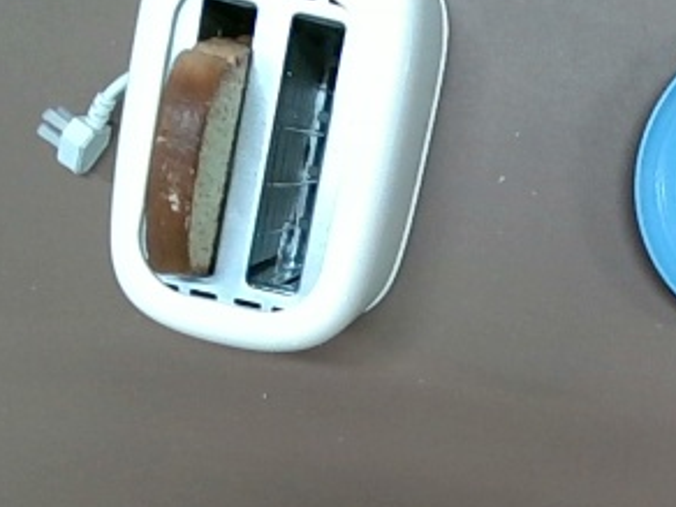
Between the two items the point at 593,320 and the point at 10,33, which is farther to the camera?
the point at 10,33

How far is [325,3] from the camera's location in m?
0.42

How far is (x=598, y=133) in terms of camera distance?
1.840ft

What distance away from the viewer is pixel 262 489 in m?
0.62

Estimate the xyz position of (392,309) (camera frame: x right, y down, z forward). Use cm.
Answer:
(3.7, 3.7, 59.4)

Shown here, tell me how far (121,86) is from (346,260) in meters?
0.23

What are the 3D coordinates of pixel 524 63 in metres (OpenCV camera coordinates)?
(0.118, -0.119, 0.566)

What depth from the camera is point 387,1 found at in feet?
1.38

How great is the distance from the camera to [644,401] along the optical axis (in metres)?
0.57

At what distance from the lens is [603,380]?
57.3cm

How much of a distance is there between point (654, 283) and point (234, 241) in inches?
11.04

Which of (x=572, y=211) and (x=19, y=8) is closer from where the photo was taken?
(x=572, y=211)

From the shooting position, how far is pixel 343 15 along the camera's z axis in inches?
16.70

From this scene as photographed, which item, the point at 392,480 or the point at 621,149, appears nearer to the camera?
the point at 621,149

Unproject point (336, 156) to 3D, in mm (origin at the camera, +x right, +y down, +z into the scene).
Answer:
(1, -44, 426)

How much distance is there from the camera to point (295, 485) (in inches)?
24.23

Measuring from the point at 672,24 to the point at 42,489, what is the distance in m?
0.52

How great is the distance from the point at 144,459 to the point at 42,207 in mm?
181

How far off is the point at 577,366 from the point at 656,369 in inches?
2.06

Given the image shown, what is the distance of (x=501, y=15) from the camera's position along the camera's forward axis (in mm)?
566

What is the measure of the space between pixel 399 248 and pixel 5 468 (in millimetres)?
321
